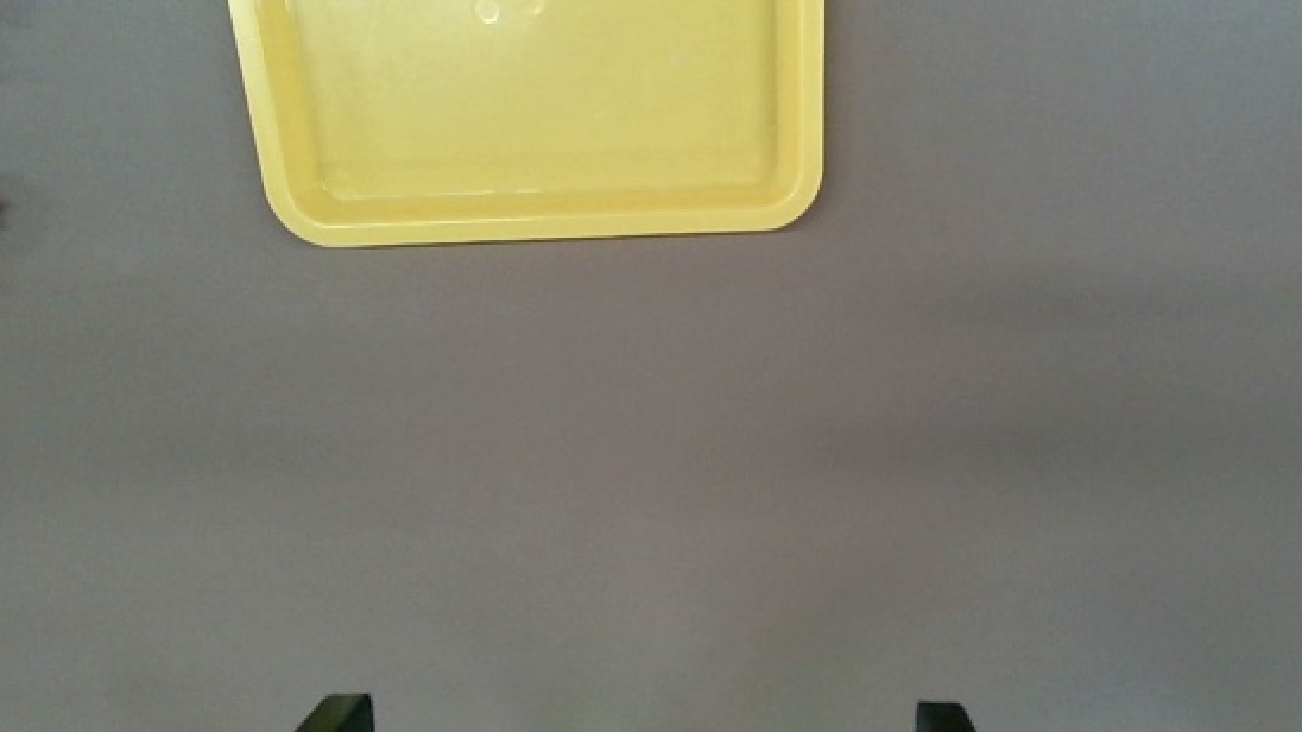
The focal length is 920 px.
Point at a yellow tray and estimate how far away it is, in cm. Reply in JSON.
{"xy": [521, 24], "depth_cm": 54.5}
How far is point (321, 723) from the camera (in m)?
0.136
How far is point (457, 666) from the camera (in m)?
0.693
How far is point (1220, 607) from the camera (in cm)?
69.0
